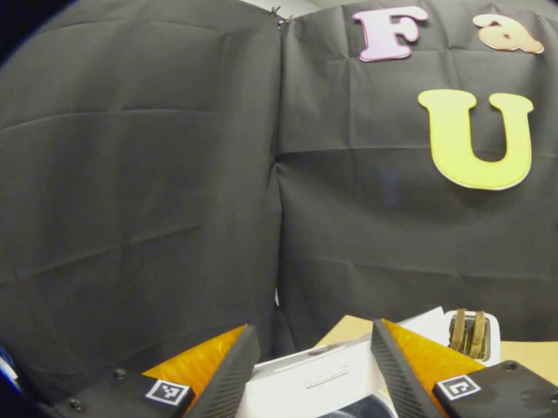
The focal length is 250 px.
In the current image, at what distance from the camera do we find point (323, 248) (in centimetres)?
81.1

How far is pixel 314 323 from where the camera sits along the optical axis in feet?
2.810

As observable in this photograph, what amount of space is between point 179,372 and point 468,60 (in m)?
0.913

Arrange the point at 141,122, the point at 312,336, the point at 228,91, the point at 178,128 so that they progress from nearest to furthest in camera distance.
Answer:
the point at 141,122 → the point at 178,128 → the point at 228,91 → the point at 312,336

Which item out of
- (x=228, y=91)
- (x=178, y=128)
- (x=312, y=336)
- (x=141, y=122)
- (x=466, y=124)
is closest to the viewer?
(x=466, y=124)

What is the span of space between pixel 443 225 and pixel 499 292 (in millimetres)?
292

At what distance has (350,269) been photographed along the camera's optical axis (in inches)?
29.47

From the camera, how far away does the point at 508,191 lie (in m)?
0.423

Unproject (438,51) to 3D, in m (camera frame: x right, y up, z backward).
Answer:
(0.467, 0.578, -0.495)

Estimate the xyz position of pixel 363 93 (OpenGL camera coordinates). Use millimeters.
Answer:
(262, 436, -691)

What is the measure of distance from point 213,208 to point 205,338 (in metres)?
0.519

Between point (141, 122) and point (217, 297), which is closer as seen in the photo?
point (141, 122)

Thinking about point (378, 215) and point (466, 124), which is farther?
point (378, 215)

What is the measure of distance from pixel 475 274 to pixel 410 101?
604 mm

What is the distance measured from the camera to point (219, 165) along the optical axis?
30.36 inches

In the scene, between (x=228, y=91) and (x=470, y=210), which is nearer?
(x=470, y=210)

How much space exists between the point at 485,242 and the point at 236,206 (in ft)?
2.553

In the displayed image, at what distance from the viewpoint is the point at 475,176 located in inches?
19.03

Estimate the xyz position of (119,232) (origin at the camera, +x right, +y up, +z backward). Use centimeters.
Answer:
(-43.1, -6.3, -56.0)

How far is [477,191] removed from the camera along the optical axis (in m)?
0.484

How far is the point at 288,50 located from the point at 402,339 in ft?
3.879

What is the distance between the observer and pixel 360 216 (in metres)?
0.721

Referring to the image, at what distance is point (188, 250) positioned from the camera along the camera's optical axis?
2.336 ft
